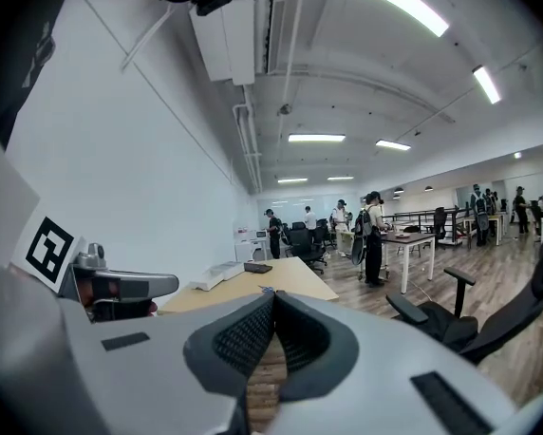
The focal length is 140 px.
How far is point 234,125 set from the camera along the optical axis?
287.6 cm

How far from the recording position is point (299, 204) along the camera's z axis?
5.45 meters

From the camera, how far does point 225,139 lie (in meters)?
2.61

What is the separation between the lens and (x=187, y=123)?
3.779 feet

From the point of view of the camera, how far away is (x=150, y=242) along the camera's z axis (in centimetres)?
68.4

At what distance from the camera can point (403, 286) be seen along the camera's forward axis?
4.573 feet

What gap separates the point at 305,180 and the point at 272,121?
288.4cm

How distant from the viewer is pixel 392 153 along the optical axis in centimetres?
414.6

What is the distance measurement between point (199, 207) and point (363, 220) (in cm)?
217.5

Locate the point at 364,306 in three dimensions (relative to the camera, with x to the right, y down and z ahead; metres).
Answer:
(1.151, 1.109, 1.413)

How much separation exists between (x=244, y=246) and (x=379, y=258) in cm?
233.6

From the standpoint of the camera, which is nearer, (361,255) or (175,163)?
(175,163)

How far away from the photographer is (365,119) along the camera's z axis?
9.322 ft

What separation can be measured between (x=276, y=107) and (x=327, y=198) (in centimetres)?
376.1

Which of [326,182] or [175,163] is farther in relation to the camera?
[326,182]

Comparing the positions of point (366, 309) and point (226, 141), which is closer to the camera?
point (366, 309)

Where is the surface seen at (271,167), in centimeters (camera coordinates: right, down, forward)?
(-2.8, -202.3, 565.2)
